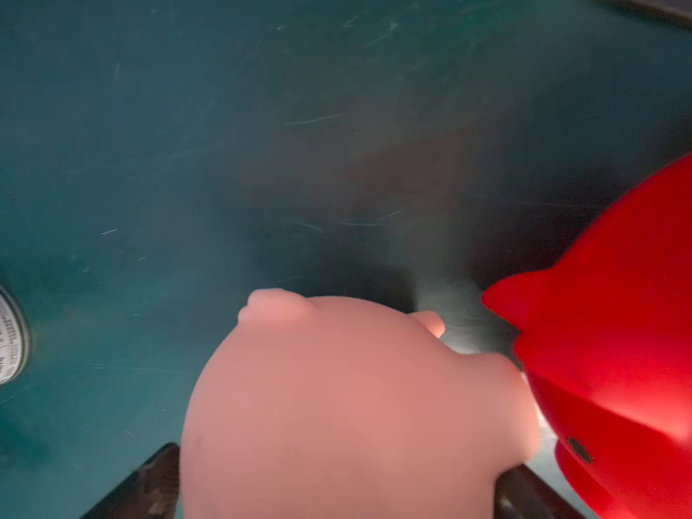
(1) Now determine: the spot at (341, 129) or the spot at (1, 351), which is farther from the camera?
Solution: the spot at (1, 351)
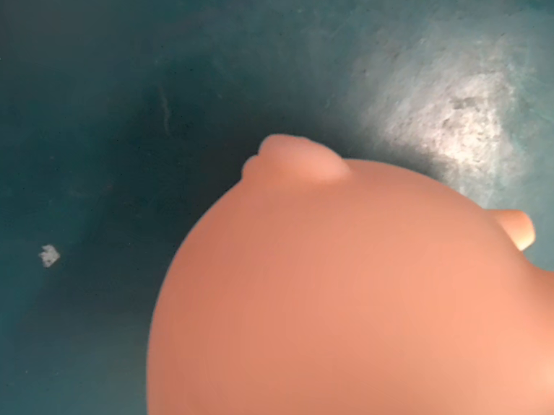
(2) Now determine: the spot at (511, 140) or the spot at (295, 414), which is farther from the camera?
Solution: the spot at (511, 140)
